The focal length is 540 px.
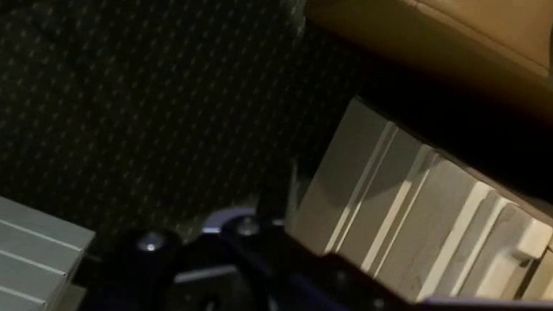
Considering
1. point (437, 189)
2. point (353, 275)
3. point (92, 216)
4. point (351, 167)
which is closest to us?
point (353, 275)

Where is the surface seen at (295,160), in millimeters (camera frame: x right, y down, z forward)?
(37, 9, 1042)

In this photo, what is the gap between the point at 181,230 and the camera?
1.070 metres

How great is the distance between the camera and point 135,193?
3.450 ft

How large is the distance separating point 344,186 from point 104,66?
511 mm

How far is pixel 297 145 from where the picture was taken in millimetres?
1035

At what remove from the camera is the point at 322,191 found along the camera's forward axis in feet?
2.879

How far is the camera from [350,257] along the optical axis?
62.1 cm

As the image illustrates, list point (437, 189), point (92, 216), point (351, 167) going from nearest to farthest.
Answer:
1. point (437, 189)
2. point (351, 167)
3. point (92, 216)

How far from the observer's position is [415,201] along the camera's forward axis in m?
0.500

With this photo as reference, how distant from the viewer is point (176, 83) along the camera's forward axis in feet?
3.292

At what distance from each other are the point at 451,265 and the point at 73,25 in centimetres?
80.9

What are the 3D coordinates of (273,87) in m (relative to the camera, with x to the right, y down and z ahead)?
(-0.005, -0.128, 1.008)

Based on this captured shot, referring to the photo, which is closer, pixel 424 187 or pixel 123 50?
pixel 424 187

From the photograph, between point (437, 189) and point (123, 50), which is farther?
point (123, 50)

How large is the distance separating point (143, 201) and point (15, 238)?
28.6 centimetres

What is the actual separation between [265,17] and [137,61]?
0.792 feet

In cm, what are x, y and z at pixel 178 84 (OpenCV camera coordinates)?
(-17.6, -13.0, 100.4)

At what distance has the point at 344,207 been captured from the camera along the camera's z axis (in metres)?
0.705

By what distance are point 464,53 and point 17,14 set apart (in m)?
0.866

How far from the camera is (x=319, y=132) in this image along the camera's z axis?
1.030 metres

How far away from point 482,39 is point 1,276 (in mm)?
633

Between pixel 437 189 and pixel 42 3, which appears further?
pixel 42 3
